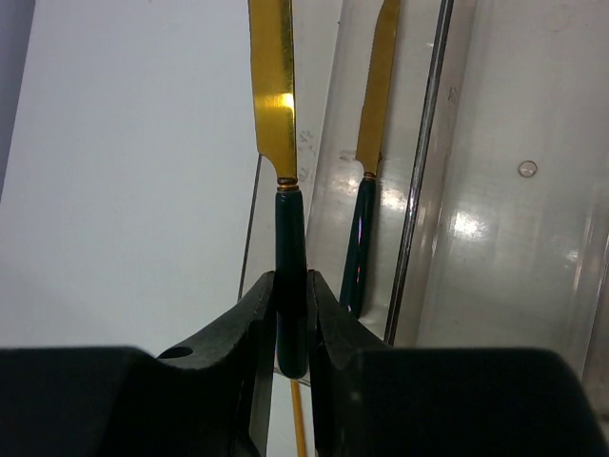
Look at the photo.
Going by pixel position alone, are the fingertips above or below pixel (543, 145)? below
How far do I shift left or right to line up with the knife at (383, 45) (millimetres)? right: 50
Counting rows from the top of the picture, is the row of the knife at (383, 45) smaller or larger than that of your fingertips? smaller
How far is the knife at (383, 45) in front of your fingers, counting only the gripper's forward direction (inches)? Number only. 5.3
